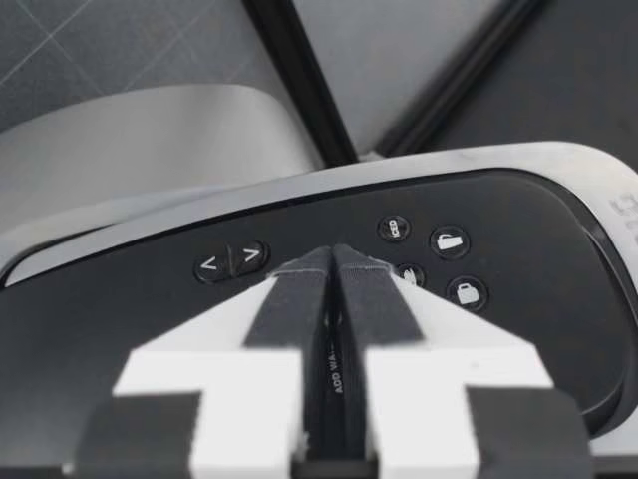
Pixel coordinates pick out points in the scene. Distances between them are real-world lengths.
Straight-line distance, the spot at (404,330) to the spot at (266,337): 1.6 cm.
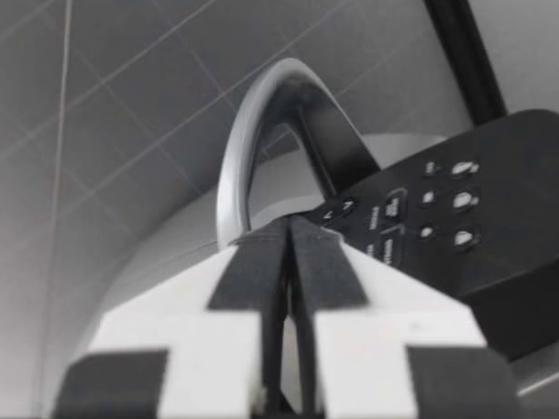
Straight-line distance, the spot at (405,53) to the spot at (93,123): 20.3 cm.
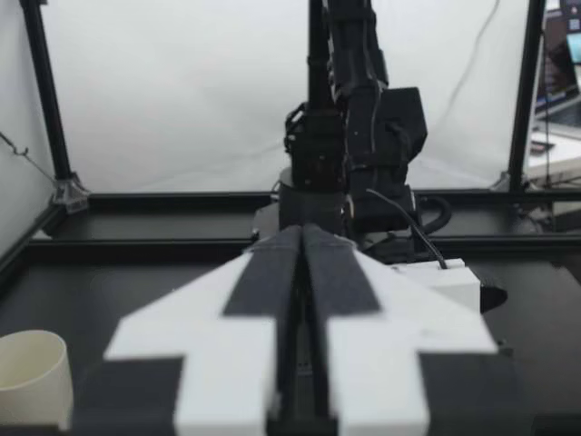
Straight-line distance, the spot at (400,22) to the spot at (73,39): 46.8 cm.
